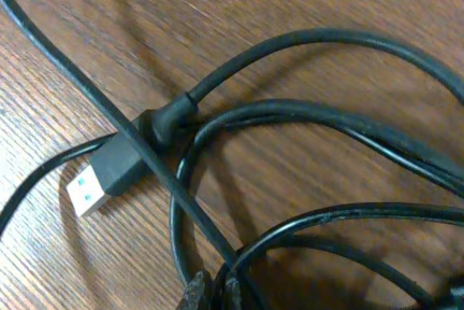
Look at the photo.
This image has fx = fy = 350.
Does the ray from the fingers go within 2 centimeters of the plug at pixel (116, 168)?
no
Give the along-axis distance from the fingertip plane to the plug at pixel (116, 168).
2.2 centimeters
